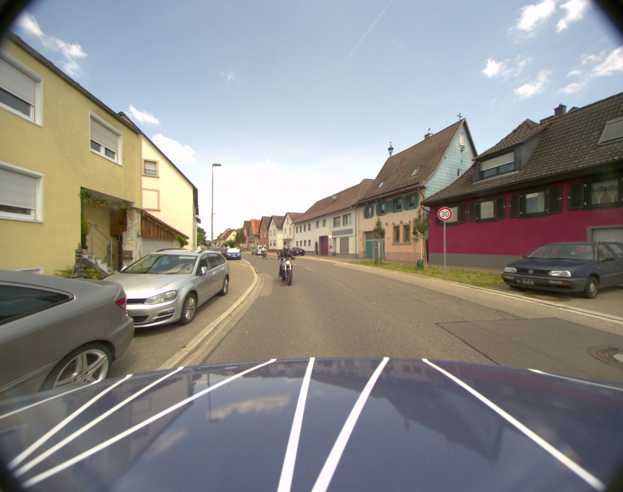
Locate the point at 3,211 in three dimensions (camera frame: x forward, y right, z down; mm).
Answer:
(5503, -7781, -930)

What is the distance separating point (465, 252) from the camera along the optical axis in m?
13.6

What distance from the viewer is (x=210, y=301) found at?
5728 millimetres

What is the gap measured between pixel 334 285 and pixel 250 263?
15602mm

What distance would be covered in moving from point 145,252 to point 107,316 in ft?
37.7

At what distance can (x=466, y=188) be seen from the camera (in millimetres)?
13508

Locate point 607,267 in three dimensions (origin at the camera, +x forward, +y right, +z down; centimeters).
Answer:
(566, 763, 50)

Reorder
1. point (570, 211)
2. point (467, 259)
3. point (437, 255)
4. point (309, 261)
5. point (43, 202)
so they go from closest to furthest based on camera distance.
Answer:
point (43, 202) < point (570, 211) < point (467, 259) < point (437, 255) < point (309, 261)

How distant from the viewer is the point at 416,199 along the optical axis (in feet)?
56.8

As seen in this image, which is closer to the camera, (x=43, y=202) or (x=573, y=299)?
(x=573, y=299)

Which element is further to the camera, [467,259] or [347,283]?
[467,259]

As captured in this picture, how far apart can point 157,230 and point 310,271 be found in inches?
361

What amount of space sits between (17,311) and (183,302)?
2617 millimetres

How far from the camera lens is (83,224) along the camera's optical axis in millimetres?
7595

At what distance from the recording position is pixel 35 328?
1.81 meters

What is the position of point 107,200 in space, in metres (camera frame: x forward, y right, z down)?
(8.90, -8.35, -1.95)

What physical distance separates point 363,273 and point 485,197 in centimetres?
791

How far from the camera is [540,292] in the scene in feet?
18.8

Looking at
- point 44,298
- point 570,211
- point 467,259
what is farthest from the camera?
point 467,259

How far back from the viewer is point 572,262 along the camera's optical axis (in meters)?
7.14

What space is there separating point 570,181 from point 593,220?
5.88 feet

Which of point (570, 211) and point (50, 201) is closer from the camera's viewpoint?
point (50, 201)

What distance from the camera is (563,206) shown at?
967cm
